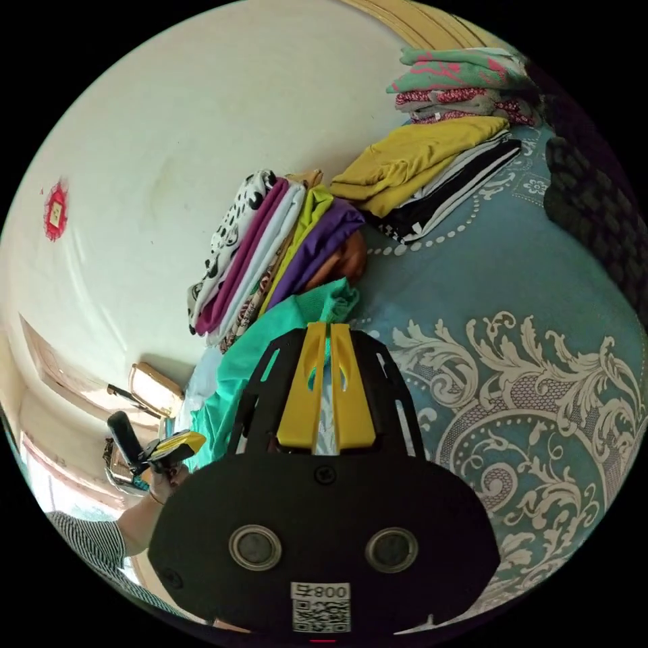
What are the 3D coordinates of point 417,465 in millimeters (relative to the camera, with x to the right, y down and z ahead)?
(29, 42, 45)

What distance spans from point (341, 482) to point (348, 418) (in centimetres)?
2.6

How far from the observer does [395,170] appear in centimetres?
22.0

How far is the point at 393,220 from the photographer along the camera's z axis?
0.907 ft

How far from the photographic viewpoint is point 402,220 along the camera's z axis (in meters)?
0.26

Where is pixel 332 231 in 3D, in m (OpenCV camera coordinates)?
(0.014, -0.139, 0.250)

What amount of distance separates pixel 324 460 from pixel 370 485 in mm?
16

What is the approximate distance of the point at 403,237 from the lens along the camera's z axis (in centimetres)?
26.6

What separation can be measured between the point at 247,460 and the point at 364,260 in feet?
1.00

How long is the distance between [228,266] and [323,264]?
0.17 metres

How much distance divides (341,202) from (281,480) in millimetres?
315

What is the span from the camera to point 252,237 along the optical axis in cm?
26.0

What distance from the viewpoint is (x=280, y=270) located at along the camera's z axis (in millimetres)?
289

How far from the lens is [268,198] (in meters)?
0.23

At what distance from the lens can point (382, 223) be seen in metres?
0.30

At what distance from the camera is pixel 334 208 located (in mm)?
242

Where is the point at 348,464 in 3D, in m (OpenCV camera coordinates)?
(0.008, 0.040, 0.047)
